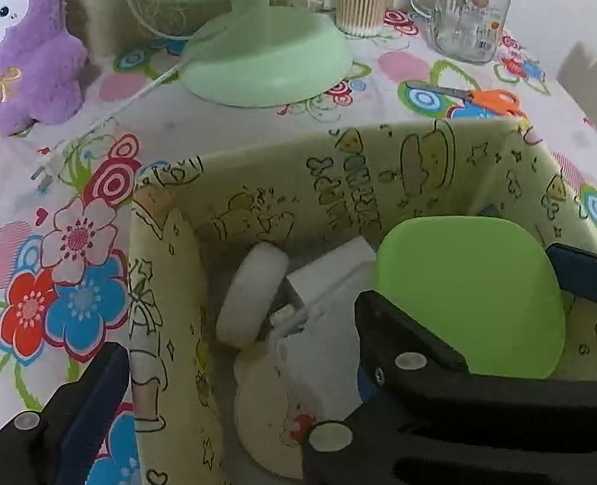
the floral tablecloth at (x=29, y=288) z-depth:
21.8 centimetres
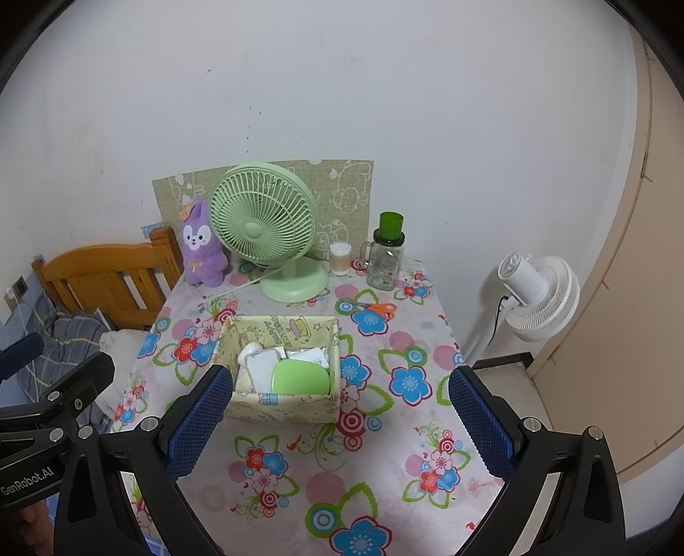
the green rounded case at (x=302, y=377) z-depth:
39.2 centimetres
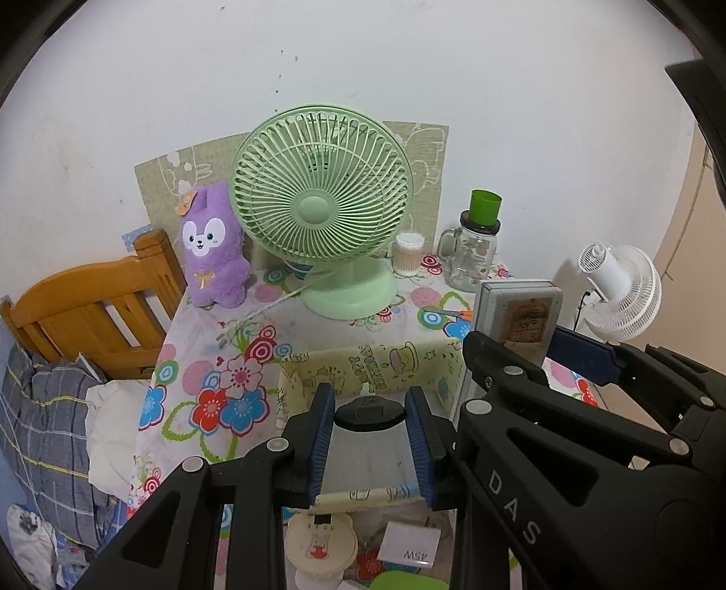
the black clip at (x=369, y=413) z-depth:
11.4 centimetres
